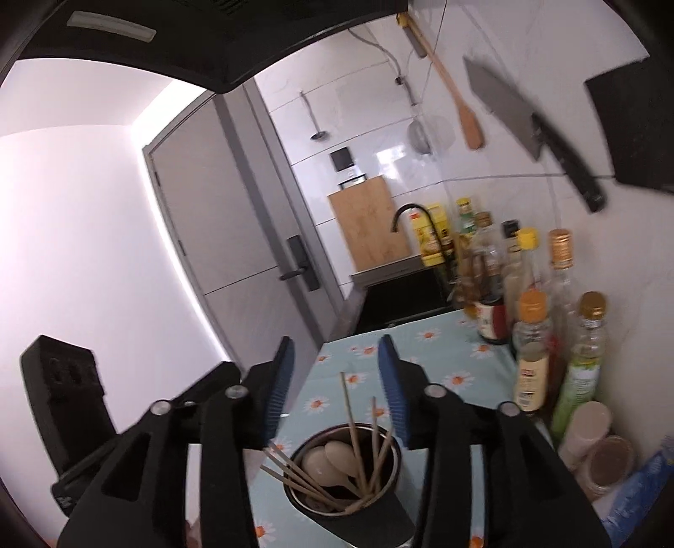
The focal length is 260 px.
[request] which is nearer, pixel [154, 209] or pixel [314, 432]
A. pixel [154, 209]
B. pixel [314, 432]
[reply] B
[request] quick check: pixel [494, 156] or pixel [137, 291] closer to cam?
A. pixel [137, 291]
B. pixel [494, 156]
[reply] B
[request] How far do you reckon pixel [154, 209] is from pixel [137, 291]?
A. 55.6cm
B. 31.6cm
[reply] A
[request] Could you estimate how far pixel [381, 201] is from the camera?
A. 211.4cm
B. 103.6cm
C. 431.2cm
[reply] B
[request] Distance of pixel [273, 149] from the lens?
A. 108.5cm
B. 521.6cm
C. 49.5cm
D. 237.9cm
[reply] A
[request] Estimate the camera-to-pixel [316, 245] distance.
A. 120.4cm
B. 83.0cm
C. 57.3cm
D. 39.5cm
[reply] A
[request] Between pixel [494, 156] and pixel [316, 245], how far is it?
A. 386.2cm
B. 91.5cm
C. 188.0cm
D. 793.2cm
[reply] B
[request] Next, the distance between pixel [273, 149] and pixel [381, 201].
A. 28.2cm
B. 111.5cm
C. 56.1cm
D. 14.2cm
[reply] C
